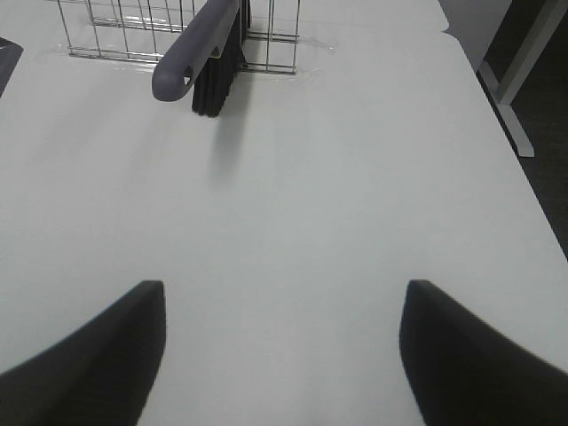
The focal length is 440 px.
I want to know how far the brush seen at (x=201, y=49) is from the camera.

383 mm or so.

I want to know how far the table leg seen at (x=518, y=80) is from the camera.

1436 mm or so.

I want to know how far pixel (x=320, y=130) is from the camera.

528 mm or so.

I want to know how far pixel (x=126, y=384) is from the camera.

93 mm or so.

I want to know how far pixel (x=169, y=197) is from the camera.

441 mm or so.

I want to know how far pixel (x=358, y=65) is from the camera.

626 mm or so.

